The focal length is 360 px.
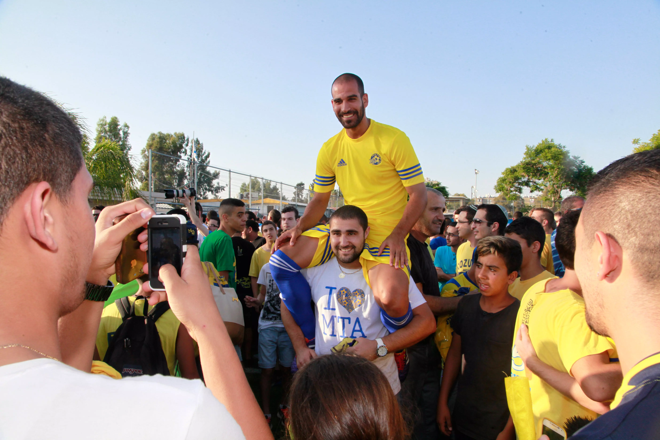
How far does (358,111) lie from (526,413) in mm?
2451

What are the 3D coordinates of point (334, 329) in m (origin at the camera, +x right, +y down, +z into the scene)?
(0.04, 0.86, 2.84)

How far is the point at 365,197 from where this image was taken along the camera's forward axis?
330cm

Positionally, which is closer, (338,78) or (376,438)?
(376,438)

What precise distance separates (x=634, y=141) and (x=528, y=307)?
143 ft

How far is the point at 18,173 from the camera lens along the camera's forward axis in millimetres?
806

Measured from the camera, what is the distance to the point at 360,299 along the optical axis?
2.87 metres

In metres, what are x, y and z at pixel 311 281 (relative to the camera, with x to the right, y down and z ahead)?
(-0.16, 0.53, 3.13)

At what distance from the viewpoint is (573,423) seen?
4.72 feet

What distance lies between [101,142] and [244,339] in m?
8.44

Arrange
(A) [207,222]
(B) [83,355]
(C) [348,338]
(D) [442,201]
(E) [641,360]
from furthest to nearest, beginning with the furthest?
(A) [207,222]
(D) [442,201]
(C) [348,338]
(B) [83,355]
(E) [641,360]

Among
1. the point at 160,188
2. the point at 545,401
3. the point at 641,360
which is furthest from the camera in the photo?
the point at 160,188

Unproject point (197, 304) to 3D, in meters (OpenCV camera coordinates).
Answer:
(-0.40, 0.25, 1.10)

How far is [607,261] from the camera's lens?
3.91ft

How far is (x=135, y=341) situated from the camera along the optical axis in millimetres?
2406

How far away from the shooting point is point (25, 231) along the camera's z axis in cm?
81

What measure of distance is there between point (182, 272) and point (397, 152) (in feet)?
7.52

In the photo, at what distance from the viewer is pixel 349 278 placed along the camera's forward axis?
2973 mm

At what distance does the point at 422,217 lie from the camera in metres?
4.29

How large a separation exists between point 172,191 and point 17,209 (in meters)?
3.91

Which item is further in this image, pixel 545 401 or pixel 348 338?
pixel 348 338

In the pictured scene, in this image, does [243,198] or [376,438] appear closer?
[376,438]

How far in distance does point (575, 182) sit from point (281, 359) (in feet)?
170
